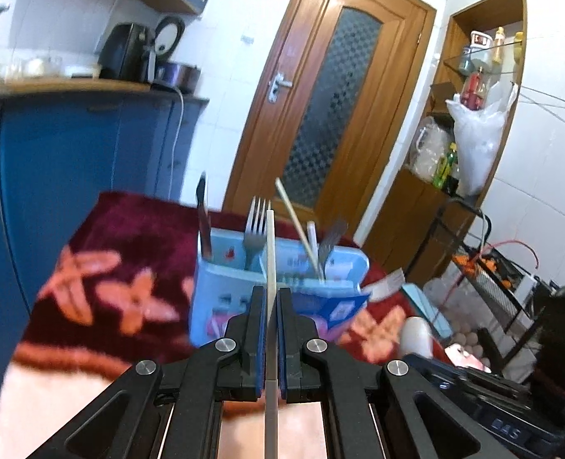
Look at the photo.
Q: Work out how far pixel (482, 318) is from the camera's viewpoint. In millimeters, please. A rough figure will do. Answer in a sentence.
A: It's 506mm away.
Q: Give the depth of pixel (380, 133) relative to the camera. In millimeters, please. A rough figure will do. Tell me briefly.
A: 1380mm from the camera.
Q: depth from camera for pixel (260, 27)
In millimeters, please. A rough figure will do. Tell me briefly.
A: About 1146mm from the camera.
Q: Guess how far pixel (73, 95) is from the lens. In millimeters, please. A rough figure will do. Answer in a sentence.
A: I'd say 411mm.
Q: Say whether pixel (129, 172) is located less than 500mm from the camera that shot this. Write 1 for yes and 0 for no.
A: 0
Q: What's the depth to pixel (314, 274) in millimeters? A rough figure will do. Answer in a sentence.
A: The depth is 285mm.
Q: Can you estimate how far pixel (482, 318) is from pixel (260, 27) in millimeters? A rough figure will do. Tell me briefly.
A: Roughly 1669mm in a straight line.
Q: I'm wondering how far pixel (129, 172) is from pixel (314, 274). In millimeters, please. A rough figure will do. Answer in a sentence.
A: I get 895mm.
